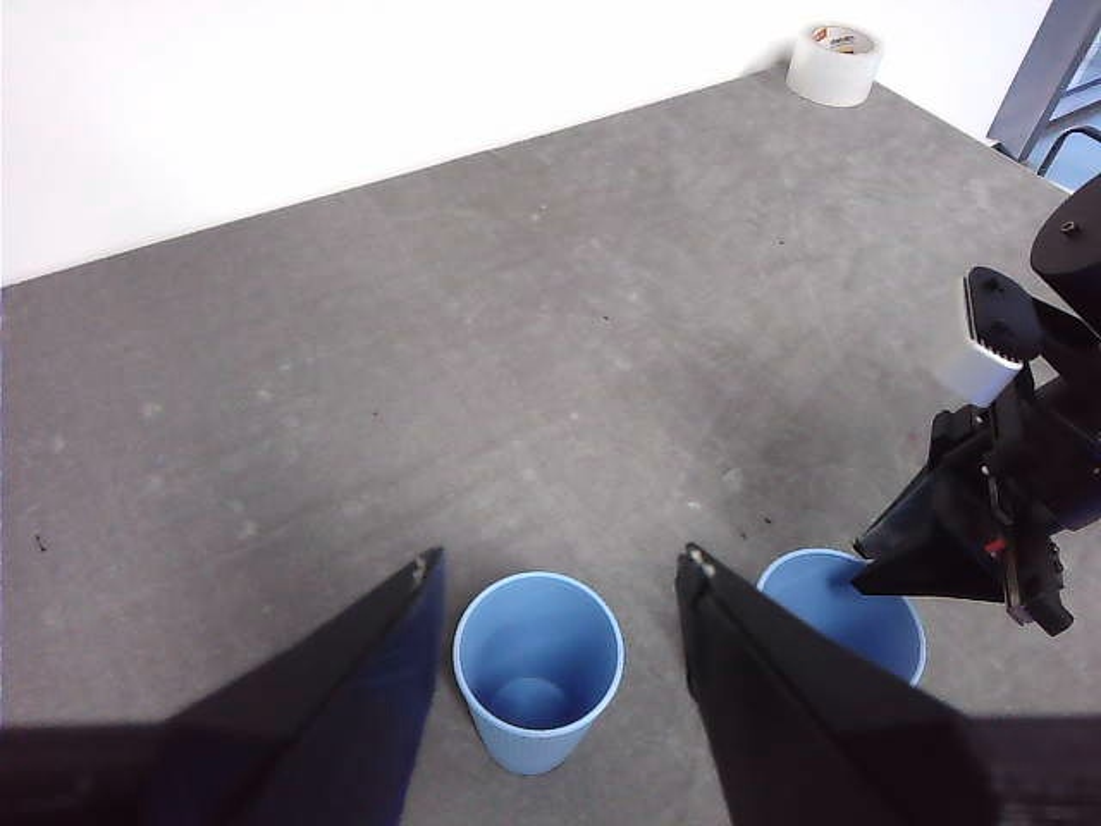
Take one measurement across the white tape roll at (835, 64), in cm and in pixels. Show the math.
Physical size ~ 10.8 cm
Opposite edges: (791, 52), (874, 77)
Size in the image = sqrt((874 - 791)**2 + (77 - 52)**2) = 87 px
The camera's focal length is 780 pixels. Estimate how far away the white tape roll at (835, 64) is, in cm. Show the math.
Depth = focal length * physical size / size in the image = 780 * 10.8 / 87 = 96.8 cm
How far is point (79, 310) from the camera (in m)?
0.66
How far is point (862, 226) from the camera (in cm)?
83.4
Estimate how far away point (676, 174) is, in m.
0.87
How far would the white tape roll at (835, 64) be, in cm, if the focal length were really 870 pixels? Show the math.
Depth = focal length * physical size / size in the image = 870 * 10.8 / 87 = 108.0 cm
